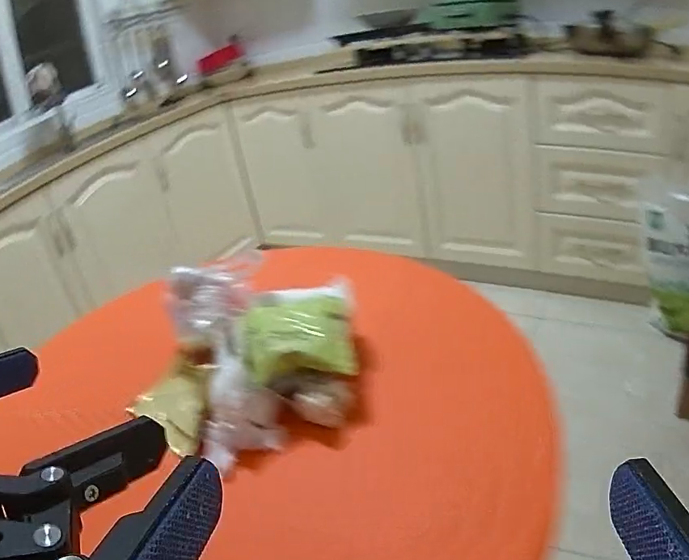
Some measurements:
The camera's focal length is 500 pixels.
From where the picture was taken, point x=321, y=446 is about 31.3 centimetres away.
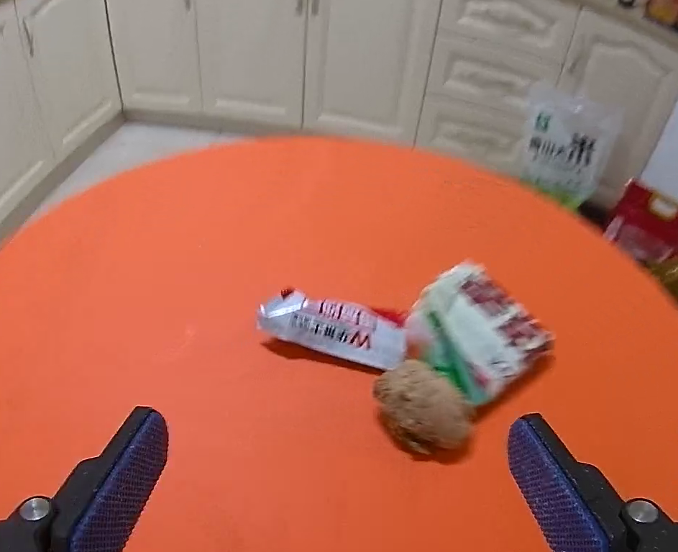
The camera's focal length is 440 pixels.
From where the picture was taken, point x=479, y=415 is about 22.9 centimetres away.
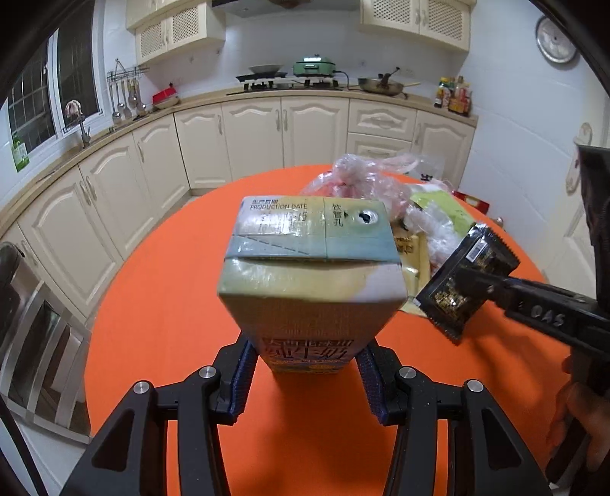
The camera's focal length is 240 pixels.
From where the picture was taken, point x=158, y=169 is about 134.9 centimetres away.
